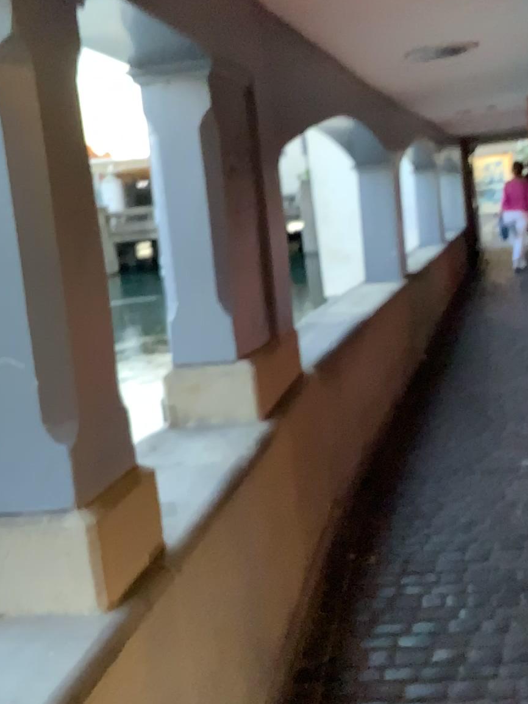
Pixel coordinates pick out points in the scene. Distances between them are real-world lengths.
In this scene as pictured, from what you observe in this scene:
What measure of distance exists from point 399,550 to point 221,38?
6.53 feet

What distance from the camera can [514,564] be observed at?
3460 millimetres

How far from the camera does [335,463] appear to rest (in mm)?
4230

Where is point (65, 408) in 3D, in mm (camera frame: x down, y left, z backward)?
(100, 349, -1758)

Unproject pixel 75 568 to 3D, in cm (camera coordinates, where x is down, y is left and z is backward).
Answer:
(38, 33, -176)

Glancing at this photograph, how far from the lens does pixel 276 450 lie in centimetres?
313

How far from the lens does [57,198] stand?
1.72m

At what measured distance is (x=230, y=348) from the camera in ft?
10.6

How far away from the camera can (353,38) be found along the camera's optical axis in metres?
4.39

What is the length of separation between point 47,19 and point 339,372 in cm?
303

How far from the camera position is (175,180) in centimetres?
299

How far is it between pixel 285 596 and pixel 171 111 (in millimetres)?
1510

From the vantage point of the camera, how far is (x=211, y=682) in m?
2.18

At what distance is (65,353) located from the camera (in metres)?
1.75

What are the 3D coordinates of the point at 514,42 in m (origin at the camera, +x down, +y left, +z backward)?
(-1.49, -1.20, -4.66)
